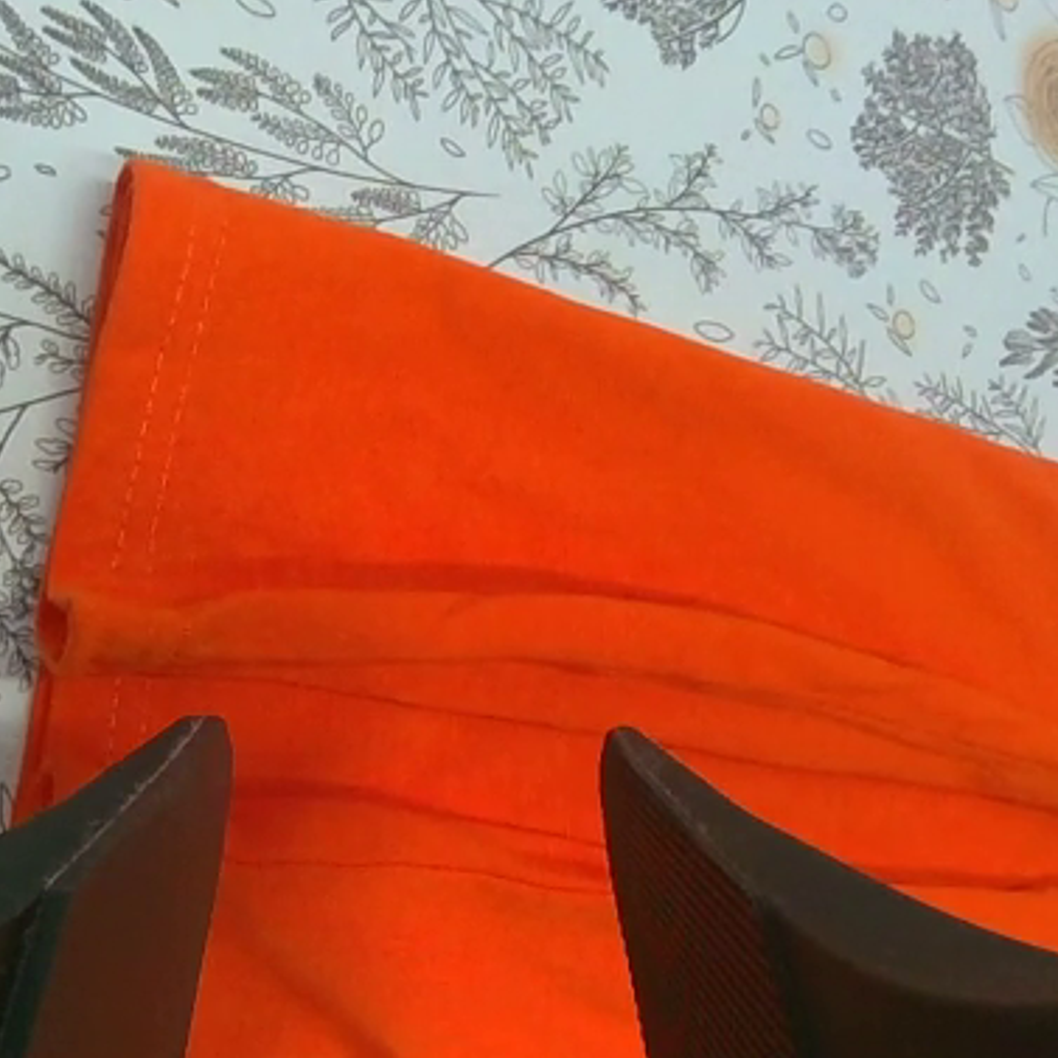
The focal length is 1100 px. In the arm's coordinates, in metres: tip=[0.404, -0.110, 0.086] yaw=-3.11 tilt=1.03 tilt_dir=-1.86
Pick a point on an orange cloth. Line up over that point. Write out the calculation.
Orange cloth: at (416, 517)
Where the gripper would land: (256, 731)
Offset right in the image: about 0.032 m
Offset up in the image: about 0.042 m
Image right, in the arm's axes = (cos(yaw), sin(yaw)) = (cos(-3.11), sin(-3.11)) = (-1.000, -0.032)
Image up, in the arm's axes = (-sin(yaw), cos(yaw)) = (0.032, -1.000)
Move = offset right * image right + offset up * image up = 0.032 * (-1.000, -0.032) + 0.042 * (0.032, -1.000) = (-0.031, -0.043) m
Goal = tip + move = (0.404, -0.110) + (-0.031, -0.043) = (0.373, -0.153) m
Distance to move = sqrt((-0.031)^2 + (-0.043)^2) = 0.053 m
Lined up before moving (within 0.02 m)? 0.053 >= 0.02, so no
